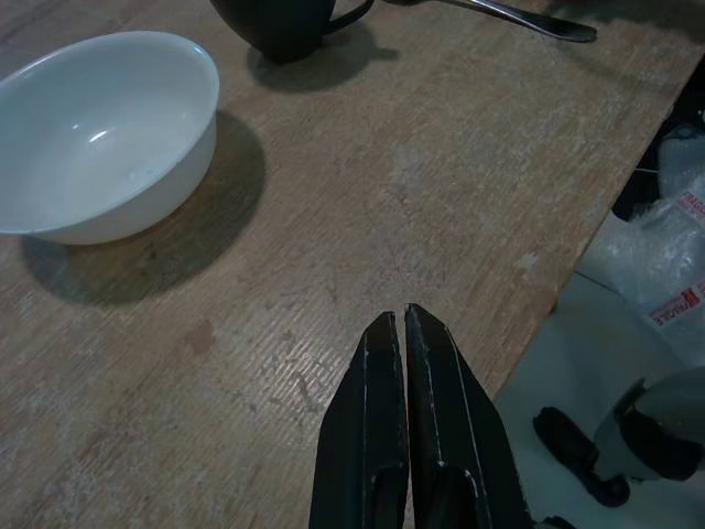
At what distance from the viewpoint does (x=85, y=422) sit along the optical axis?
198 millimetres

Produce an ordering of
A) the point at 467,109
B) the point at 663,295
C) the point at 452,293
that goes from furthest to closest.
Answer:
1. the point at 663,295
2. the point at 467,109
3. the point at 452,293

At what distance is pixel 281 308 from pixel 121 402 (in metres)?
0.082

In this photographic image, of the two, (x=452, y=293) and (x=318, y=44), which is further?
(x=318, y=44)

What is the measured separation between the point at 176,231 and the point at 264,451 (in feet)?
0.436

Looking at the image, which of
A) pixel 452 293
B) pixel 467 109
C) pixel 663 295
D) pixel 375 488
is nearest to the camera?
pixel 375 488

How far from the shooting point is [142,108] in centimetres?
28.9

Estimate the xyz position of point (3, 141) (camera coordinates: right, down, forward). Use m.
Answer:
(-0.205, -0.072, 0.259)

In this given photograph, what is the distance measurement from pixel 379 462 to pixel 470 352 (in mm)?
135

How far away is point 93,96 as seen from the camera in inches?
11.25

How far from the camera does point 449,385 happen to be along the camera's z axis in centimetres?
7.4

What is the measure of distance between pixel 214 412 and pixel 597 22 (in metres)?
0.337

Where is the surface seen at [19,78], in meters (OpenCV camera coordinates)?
(-0.196, -0.109, 0.260)

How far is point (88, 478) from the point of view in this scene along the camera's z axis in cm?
18.4

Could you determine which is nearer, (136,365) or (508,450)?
(508,450)

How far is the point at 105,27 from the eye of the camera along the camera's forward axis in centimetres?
39.4

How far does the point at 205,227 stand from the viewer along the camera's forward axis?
24.9cm

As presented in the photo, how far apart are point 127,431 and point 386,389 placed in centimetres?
16.4

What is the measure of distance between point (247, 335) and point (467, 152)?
154 millimetres

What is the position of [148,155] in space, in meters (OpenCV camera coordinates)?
(-0.133, -0.070, 0.285)

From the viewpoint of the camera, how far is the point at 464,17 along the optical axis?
1.056ft

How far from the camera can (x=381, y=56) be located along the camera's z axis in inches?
12.22

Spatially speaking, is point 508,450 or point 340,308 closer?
point 508,450
